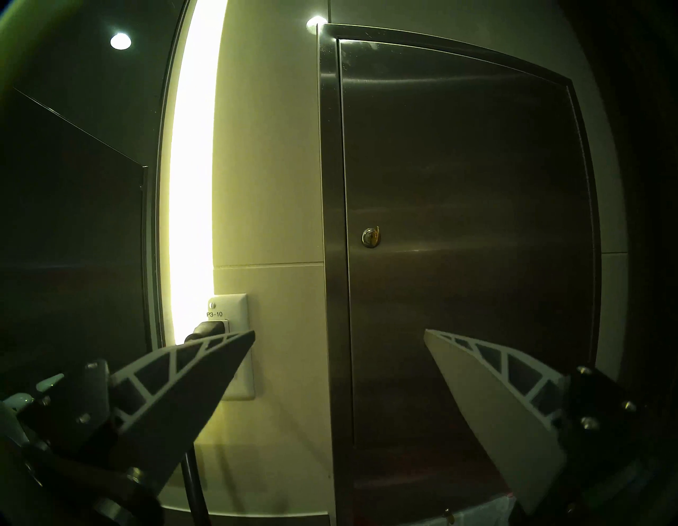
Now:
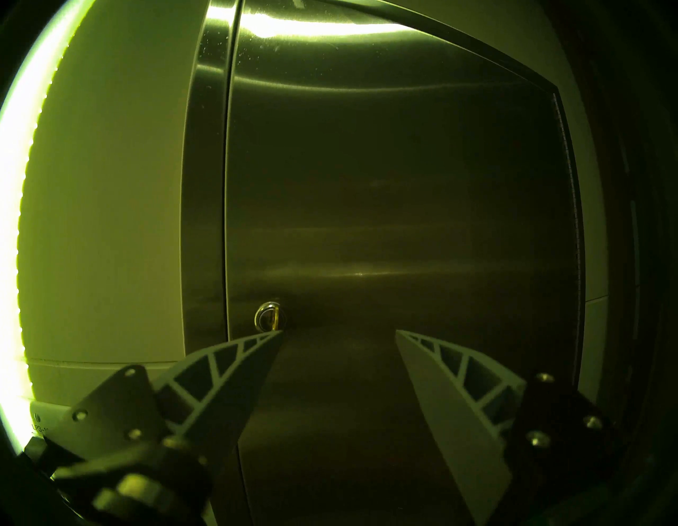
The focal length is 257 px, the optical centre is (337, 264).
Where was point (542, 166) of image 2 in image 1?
[554, 143]
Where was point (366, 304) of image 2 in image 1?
[425, 233]
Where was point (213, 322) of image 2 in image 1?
[339, 239]
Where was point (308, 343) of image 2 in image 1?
[391, 253]
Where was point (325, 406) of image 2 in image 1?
[400, 293]
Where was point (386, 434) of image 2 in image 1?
[439, 319]
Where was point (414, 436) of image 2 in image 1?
[458, 324]
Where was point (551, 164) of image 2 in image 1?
[563, 141]
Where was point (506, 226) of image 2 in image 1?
[524, 186]
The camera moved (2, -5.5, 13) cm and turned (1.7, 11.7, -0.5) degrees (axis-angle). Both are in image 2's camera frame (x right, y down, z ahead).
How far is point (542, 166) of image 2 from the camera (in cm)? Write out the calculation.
Match in image 1: (554, 143)
Lens distortion: too large to triangulate
Estimated depth ≈ 25.3 cm
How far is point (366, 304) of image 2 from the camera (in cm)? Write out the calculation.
Match in image 1: (425, 233)
Lens distortion: small
Corrected for the turn = (425, 233) rotated by (-1.7, -11.7, 0.5) degrees = (370, 243)
Parallax in y = 243 − 304 = -61 px
Pixels from centre = 243 − 264 = -21 px
Depth = (focal length × move down − pixels from centre × move ahead) ÷ parallax = (257 × (-5.5) − (-21) × 13) ÷ (-61) = (-1413.5 − (-273)) ÷ (-61) = -1140.5 ÷ (-61) = 18.7 cm
